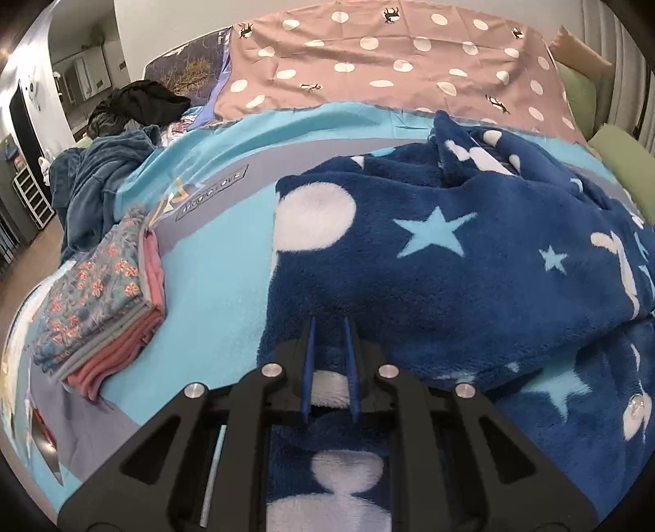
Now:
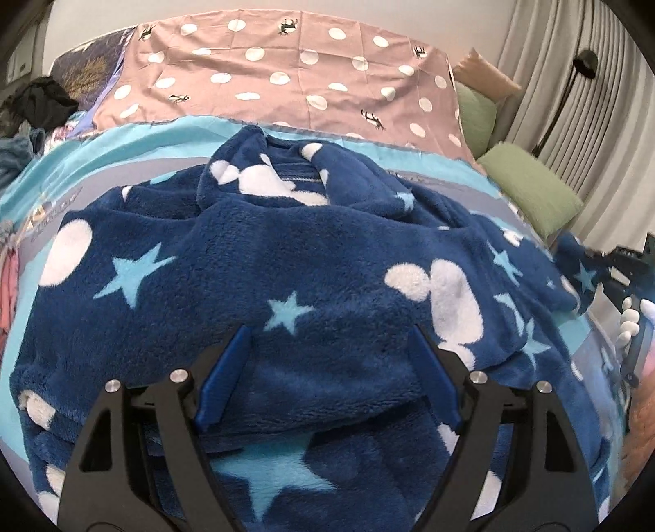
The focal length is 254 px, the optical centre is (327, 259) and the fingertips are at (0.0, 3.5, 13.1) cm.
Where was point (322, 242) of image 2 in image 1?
[554, 211]
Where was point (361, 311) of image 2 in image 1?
[592, 258]
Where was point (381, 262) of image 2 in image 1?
[585, 229]
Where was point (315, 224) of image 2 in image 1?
[549, 196]
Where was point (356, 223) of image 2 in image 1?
[566, 199]
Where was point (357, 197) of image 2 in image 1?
[549, 179]
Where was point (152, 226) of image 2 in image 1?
[419, 193]
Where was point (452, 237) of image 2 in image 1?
[610, 216]
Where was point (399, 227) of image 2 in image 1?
[583, 205]
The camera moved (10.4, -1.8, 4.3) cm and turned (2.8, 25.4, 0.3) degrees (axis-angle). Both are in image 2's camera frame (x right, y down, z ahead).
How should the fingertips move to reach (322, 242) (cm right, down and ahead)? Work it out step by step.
In image 1: (554, 211)
Lens distortion: too large to triangulate
Depth by eye ≈ 14.6 cm
Right of the camera = (x - centre x) · depth / focal length = (322 - 327) · 14.6 / 254 = -0.3 cm
Down from the camera = (y - centre y) · depth / focal length = (242 - 259) · 14.6 / 254 = -1.0 cm
From the fingertips = (right, down, depth) - fingertips = (-0.3, -1.0, 14.6) - (0.0, 3.5, 13.1) = (-0.3, -4.5, 1.5) cm
If I closed now, would that point be between the fingertips? no
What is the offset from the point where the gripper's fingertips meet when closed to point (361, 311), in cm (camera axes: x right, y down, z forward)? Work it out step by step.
In image 1: (592, 258)
Lens distortion: too large to triangulate
Depth by eye ≈ 12.4 cm
Right of the camera = (x - centre x) · depth / focal length = (361 - 327) · 12.4 / 254 = 1.7 cm
Down from the camera = (y - centre y) · depth / focal length = (311 - 259) · 12.4 / 254 = 2.5 cm
From the fingertips = (right, down, depth) - fingertips = (1.7, 2.5, 12.4) - (0.0, 3.5, 13.1) = (1.7, -1.0, -0.7) cm
If I closed now, would that point be between the fingertips? maybe
